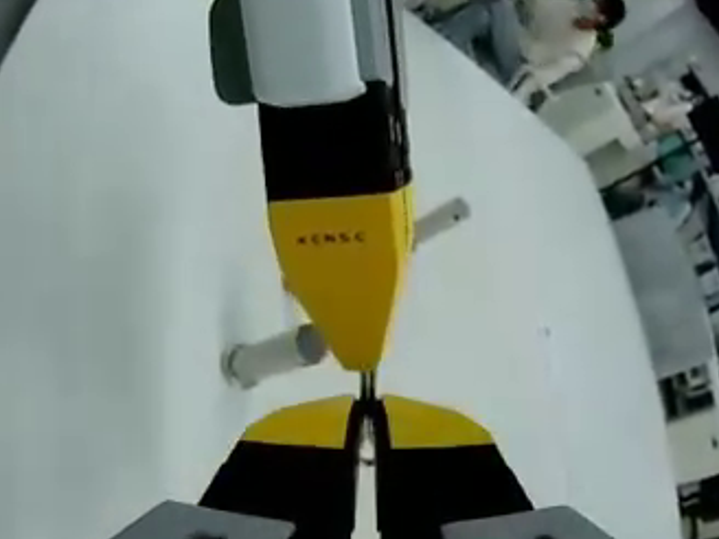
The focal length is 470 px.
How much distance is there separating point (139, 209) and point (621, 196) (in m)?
4.329

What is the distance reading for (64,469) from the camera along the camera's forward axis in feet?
0.537

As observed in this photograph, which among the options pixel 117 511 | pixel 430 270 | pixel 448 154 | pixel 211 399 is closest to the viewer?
pixel 117 511

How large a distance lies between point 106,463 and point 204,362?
78 mm

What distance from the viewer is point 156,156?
254 millimetres

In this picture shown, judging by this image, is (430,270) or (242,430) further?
(430,270)

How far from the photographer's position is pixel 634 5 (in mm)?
4261

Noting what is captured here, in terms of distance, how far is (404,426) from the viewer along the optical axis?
0.098 metres

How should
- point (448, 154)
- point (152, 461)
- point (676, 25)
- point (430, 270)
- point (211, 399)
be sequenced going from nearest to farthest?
1. point (152, 461)
2. point (211, 399)
3. point (430, 270)
4. point (448, 154)
5. point (676, 25)

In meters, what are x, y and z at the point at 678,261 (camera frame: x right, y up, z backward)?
(0.798, -0.013, -0.972)

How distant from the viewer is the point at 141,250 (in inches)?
9.05

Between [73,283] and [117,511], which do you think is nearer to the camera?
[117,511]

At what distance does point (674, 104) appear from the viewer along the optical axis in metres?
3.567

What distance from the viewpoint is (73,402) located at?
17.9 cm

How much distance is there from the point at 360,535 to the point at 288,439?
0.709 ft

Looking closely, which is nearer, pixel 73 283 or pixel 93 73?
pixel 73 283

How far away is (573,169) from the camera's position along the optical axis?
95.8cm

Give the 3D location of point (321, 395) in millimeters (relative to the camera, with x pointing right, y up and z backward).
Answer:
(-23, -79, -281)

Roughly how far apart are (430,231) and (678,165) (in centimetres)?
396.2

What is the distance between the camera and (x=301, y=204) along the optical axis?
91 mm

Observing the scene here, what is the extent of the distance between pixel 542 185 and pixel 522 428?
460 millimetres

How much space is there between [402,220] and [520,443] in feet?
1.317

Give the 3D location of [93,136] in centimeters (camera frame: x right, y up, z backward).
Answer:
(-15.2, 7.0, -22.6)
